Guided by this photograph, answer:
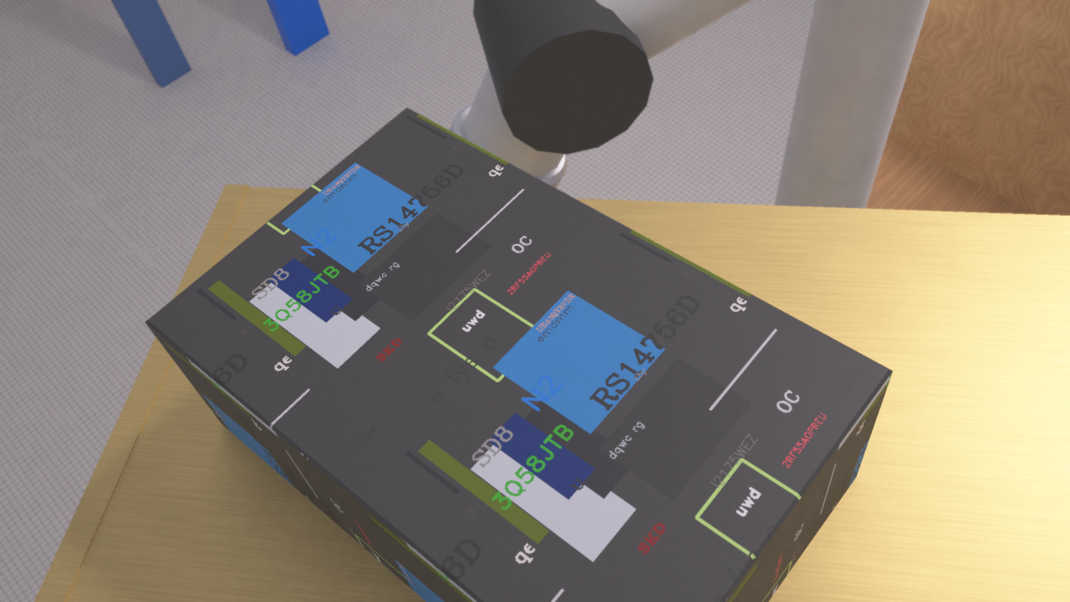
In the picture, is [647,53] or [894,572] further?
[647,53]

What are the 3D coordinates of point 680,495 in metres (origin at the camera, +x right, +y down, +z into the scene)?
(0.031, 0.042, 0.205)

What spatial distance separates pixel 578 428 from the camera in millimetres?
218

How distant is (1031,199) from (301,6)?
205.9 centimetres

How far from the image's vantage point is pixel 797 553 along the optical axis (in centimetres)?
24.3

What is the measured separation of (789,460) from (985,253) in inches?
5.41

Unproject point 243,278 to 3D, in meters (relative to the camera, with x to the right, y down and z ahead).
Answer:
(-0.078, -0.006, 0.256)

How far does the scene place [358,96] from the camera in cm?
259.1

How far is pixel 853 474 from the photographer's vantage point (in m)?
0.253

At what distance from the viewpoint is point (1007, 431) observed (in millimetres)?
265

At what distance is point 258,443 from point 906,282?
0.658ft

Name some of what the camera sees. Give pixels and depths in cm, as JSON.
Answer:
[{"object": "box", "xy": [521, 386], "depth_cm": 22.6}]

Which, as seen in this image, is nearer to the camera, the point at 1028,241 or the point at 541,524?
the point at 541,524

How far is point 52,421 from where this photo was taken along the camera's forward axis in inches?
81.19

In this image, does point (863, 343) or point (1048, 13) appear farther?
point (1048, 13)

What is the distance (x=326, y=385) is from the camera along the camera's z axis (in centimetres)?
23.3

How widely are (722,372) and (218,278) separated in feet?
0.443

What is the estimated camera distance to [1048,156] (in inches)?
43.27
